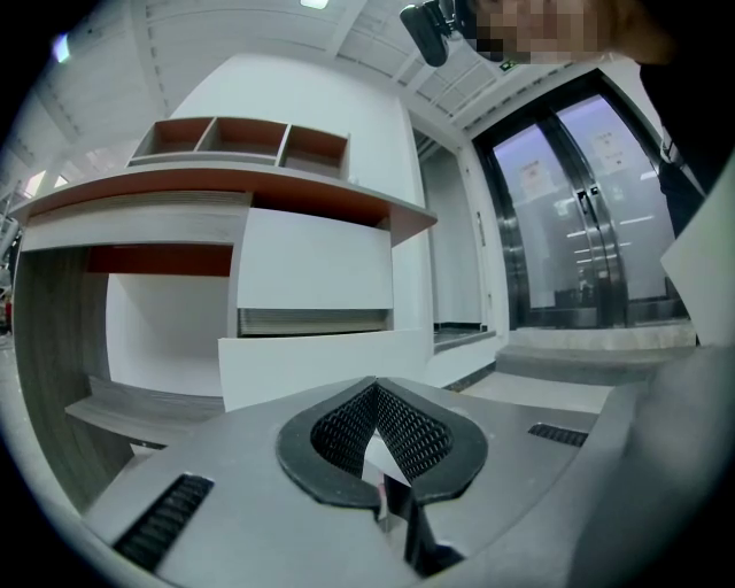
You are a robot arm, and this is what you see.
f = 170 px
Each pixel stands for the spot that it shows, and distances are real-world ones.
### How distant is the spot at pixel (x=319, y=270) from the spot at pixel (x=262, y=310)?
My estimate is 85 mm.

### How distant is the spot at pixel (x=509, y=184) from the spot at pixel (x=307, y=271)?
My estimate is 2281 mm.

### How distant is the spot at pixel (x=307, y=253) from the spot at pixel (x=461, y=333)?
My estimate is 1645 mm.

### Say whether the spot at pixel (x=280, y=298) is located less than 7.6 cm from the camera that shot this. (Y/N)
N

